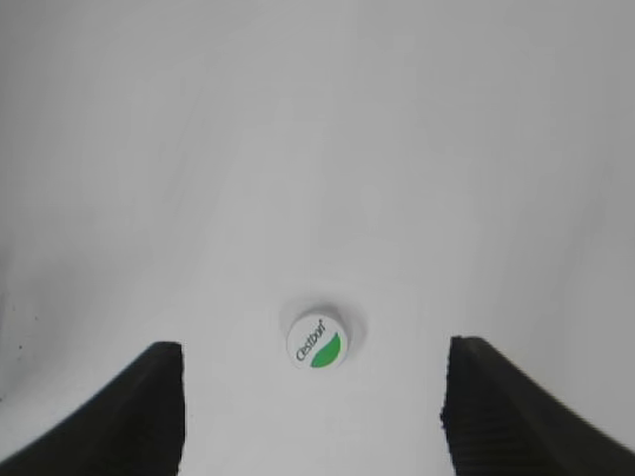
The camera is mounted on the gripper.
**Question:** Along the approach vector, what's the offset from the TCP to the cap at 317,339?
**Answer:** approx. 15.9cm

**Question:** Could you work out how far sideways the hand must move to line up with the cap at 317,339?
**Answer:** right 0.3cm

